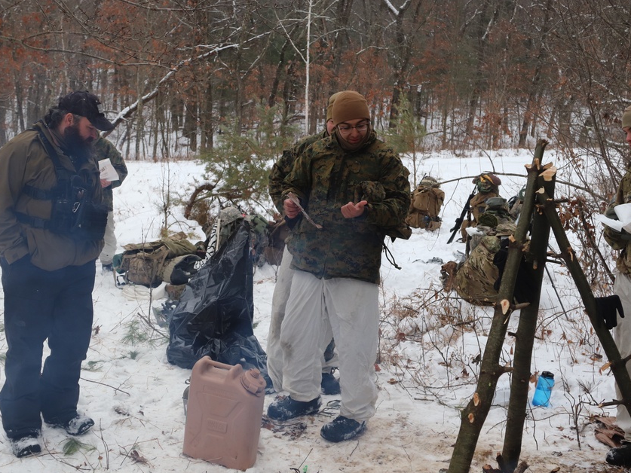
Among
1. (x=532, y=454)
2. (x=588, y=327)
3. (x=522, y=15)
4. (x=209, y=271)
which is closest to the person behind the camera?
(x=532, y=454)

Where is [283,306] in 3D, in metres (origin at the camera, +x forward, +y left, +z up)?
(3.75, 0.21, -0.44)

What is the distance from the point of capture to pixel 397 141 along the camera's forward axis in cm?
1000

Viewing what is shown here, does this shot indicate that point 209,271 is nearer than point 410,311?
Yes

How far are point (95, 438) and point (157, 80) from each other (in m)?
20.0

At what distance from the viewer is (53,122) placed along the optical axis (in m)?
3.15

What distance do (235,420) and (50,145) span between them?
1740 mm

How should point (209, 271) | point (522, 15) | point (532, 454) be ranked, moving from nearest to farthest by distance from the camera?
1. point (532, 454)
2. point (209, 271)
3. point (522, 15)

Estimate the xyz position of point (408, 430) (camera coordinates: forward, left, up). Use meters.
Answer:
(3.65, -0.57, -1.20)

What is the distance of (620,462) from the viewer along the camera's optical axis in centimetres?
314

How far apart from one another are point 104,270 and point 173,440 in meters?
3.90

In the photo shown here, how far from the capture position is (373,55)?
2326 cm

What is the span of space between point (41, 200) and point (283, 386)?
1765 mm

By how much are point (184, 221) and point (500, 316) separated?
727 cm

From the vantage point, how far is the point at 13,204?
2.99m

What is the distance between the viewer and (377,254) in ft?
11.2

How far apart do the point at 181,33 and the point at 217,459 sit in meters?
17.6

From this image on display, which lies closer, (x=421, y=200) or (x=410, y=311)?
(x=410, y=311)

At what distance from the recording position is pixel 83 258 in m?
3.25

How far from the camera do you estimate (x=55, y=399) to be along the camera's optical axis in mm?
3383

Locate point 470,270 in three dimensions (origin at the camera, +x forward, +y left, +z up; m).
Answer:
(5.43, -1.41, -0.31)

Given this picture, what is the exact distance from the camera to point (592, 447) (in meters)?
3.39

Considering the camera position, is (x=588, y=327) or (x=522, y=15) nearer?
(x=588, y=327)
